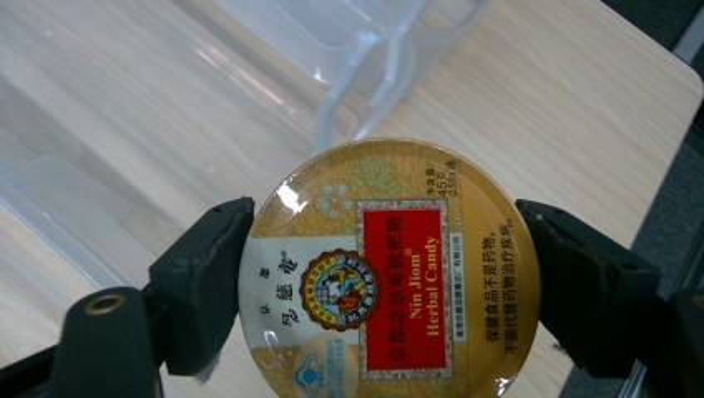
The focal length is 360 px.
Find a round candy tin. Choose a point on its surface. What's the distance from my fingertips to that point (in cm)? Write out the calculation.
Where the fingertips would meet: pixel (379, 219), depth: about 11.2 cm
Round candy tin: pixel (389, 277), depth: about 7.0 cm
Ahead = object depth - fingertip depth = 7.0 - 11.2 = -4.2 cm
Right of the fingertips: about -0.1 cm
Down from the fingertips: about 0.9 cm
Distance = sqrt(ahead^2 + right^2 + down^2) = sqrt((-4.2)^2 + (-0.1)^2 + 0.9^2) = 4.3 cm
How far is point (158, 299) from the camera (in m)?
0.063
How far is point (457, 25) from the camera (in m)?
0.331
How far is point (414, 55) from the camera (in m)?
0.314
